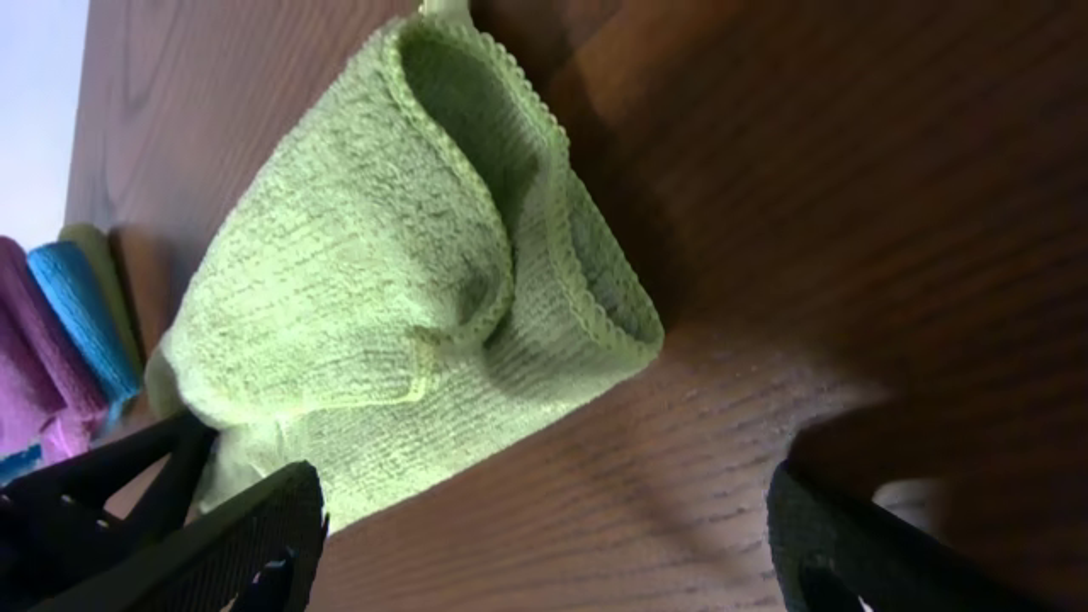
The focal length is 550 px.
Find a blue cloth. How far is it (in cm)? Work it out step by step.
Position in the image: (58, 264)
Endpoints: (52, 244), (121, 412)
Size in the image = sqrt((121 - 52)^2 + (412 - 244)^2) = 182 px
True size ≈ 12.7 cm
Distance from the camera = focal length * true size / size in the image = 550 * 12.7 / 182 = 38.4 cm
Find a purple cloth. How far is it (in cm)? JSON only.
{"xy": [70, 424], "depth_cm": 37.2}
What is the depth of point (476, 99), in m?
0.113
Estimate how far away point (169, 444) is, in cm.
27.7
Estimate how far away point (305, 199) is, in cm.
13.1
